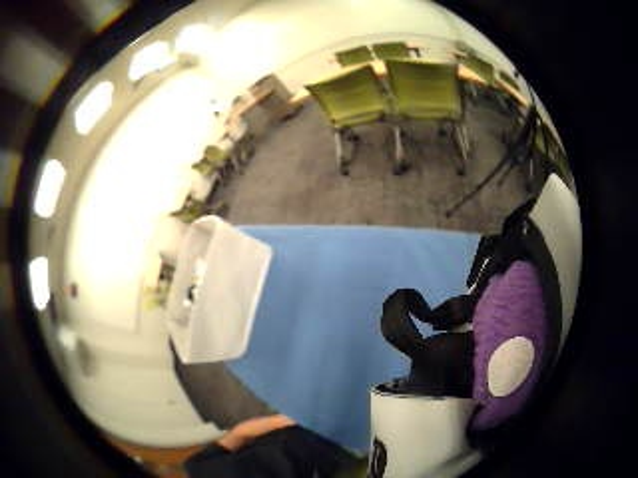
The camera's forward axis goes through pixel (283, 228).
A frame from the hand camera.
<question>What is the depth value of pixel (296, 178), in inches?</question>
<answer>Approx. 62.8 in</answer>
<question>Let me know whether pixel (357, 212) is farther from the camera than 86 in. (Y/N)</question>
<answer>N</answer>
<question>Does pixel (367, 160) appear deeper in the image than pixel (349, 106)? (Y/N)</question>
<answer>Y</answer>
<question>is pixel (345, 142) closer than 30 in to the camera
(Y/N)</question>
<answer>N</answer>
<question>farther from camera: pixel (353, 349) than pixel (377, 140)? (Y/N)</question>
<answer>N</answer>
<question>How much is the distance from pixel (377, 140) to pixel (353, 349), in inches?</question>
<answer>Approx. 63.7 in</answer>
